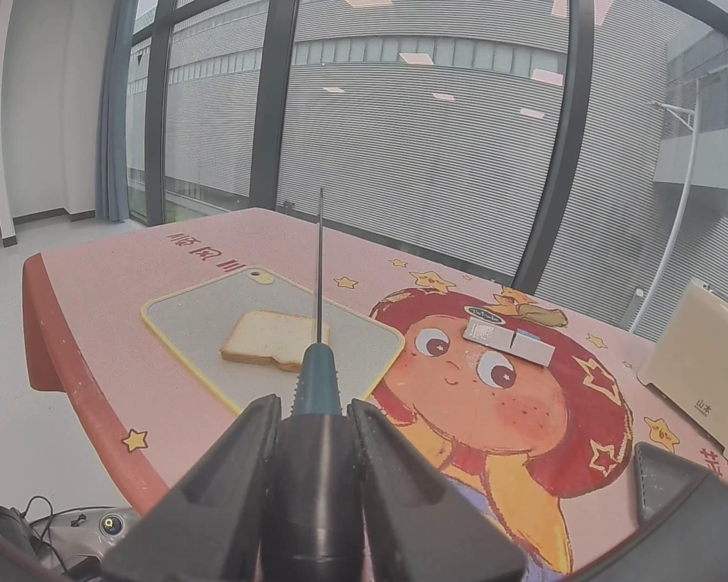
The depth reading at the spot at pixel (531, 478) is 201 mm.
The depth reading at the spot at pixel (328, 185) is 1470 mm.
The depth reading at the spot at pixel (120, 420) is 159 mm.
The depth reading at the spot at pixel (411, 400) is 262 mm.
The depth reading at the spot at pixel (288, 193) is 1590 mm.
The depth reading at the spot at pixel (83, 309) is 236 mm.
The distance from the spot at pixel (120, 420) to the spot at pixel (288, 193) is 1611 mm.
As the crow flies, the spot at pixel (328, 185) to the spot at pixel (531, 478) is 1499 mm.
